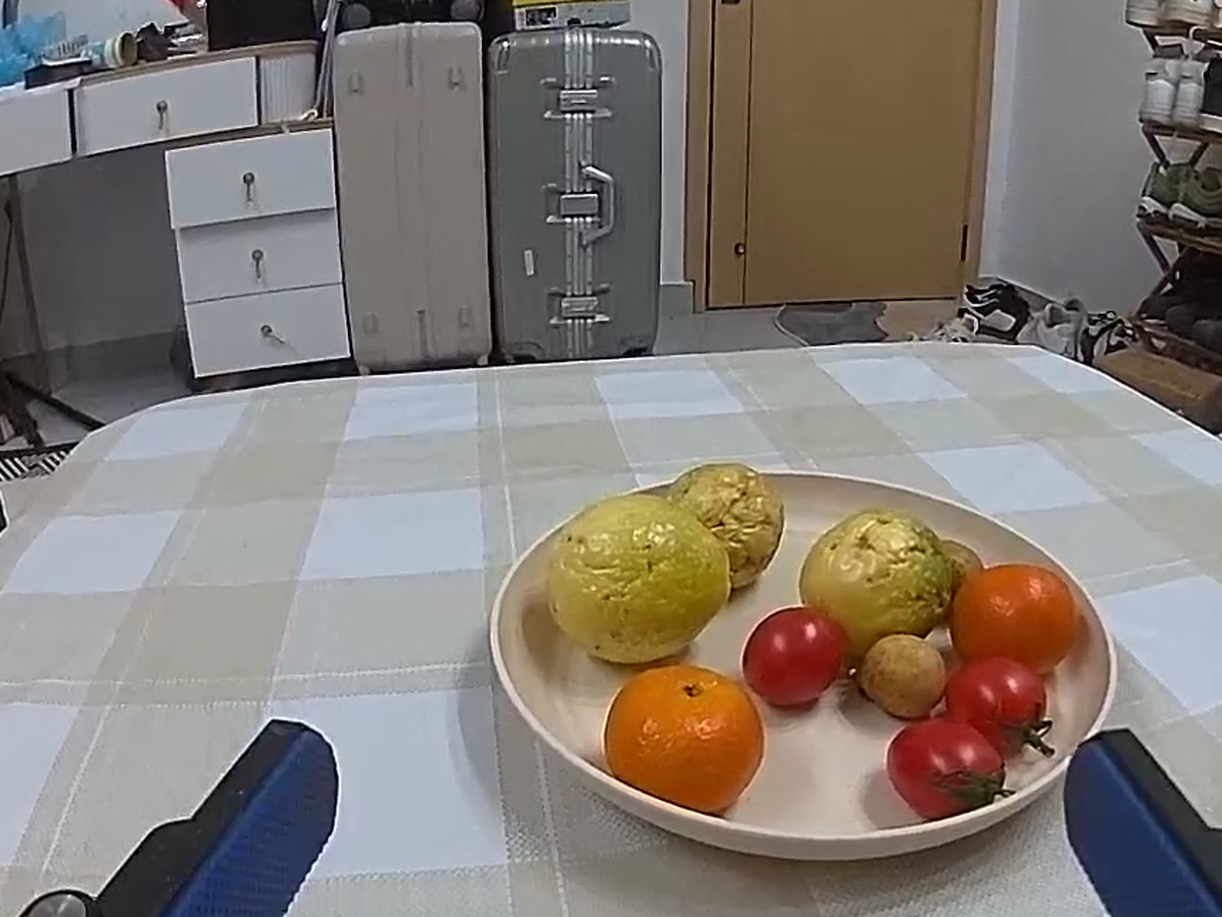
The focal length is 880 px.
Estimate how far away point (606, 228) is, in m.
2.260
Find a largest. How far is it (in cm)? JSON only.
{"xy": [636, 575], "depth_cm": 33.3}
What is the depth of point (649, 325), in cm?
240.6
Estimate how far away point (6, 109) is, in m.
1.660
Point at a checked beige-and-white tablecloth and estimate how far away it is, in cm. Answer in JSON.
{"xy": [381, 663], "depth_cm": 36.0}
